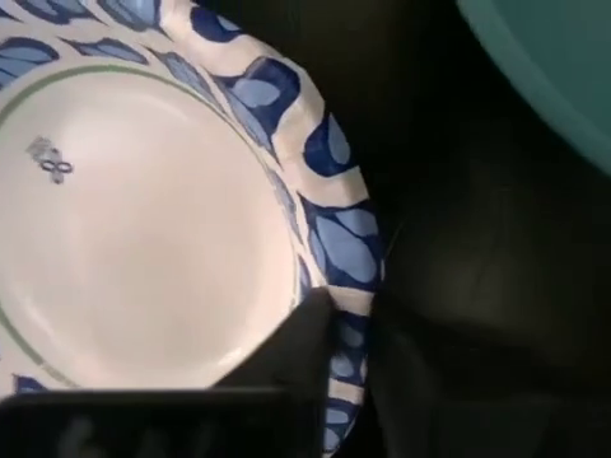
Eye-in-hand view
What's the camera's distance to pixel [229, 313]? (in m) Roughly 0.141 m.
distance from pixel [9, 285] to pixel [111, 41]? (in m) Roughly 0.097 m.
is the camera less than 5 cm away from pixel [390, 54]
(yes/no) No.
